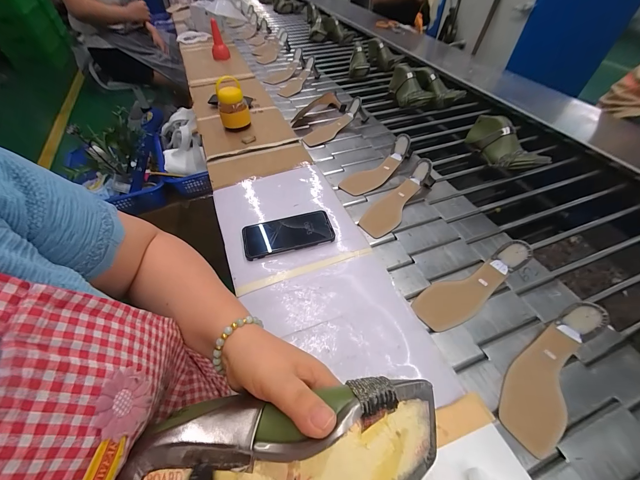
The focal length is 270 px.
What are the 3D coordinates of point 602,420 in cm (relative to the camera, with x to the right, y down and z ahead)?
(37.9, 24.2, 36.1)

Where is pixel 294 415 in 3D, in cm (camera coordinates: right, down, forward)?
(-1.7, 11.8, 18.0)

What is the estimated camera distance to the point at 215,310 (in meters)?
0.261

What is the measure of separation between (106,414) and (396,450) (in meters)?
0.188

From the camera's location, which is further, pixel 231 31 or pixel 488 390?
pixel 231 31

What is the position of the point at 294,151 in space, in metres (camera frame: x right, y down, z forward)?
(-0.066, -0.231, 0.700)

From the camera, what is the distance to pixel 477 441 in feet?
0.985

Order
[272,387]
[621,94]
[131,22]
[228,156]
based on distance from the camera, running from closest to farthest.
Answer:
[272,387] < [228,156] < [621,94] < [131,22]

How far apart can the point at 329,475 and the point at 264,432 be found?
54 mm

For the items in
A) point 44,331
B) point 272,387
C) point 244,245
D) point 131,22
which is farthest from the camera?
point 131,22

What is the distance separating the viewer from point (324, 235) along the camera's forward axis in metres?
0.494

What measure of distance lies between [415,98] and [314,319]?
0.854 metres

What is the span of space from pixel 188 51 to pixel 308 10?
0.882m

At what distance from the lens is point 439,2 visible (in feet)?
5.254

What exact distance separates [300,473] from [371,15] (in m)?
2.278

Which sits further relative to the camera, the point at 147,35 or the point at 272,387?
the point at 147,35

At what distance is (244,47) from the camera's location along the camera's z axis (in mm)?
1395

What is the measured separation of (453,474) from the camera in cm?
28.3

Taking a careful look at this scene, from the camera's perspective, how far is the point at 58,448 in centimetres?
13.9

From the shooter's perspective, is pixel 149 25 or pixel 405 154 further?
pixel 149 25

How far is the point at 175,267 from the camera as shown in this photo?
29.5 centimetres

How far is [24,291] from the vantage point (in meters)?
0.152

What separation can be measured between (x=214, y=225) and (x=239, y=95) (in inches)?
17.61
